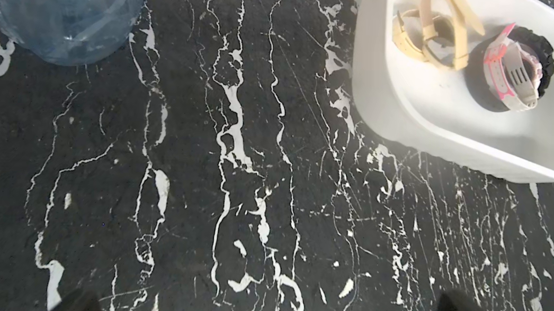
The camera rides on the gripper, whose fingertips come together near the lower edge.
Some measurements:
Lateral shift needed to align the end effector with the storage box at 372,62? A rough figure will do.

8 centimeters right

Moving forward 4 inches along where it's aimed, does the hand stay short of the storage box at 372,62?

yes

